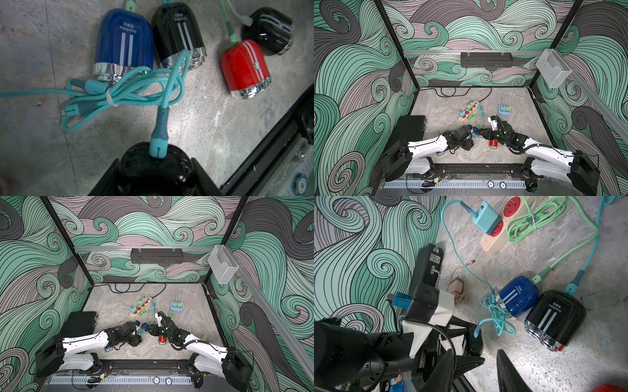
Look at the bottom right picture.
Fingertips to the cream power strip at (x=494, y=241): how far?
A: 11.6 centimeters
B: 22.4 centimeters

B

Left of the end effector or right of it, where's the teal charger at (x=487, y=218)?
A: left
B: right

B

In the approach direction, what's the distance between the fingertips and the teal charger at (x=487, y=218)?
A: 14.2 centimeters
B: 20.0 centimeters

B

